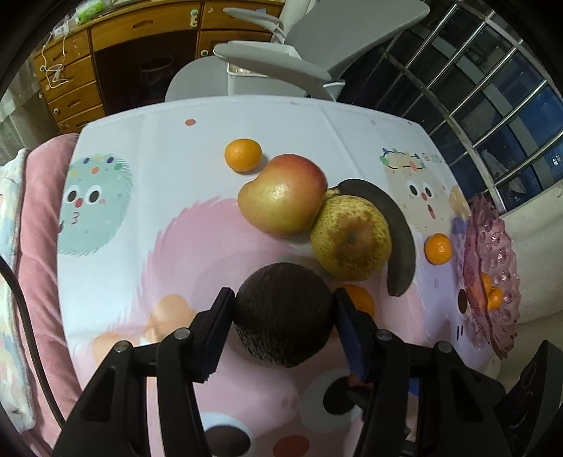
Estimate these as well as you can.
<question>Between the red-green apple at (283, 195) and the grey chair at (281, 66), which is further from where the shot was taken?</question>
<answer>The grey chair.</answer>
<question>Between the yellow pear at (352, 239) and the small tangerine at (243, 154), which is further from where the shot was taken?</question>
<answer>The small tangerine.</answer>
<question>Between the cartoon-print cloth at (140, 218) and the point at (114, 284), which is further from where the shot was taken?</question>
<answer>The cartoon-print cloth at (140, 218).</answer>
<question>Between the point at (349, 125) and the point at (422, 359), which is further from where the shot was taken?</question>
<answer>The point at (349, 125).</answer>
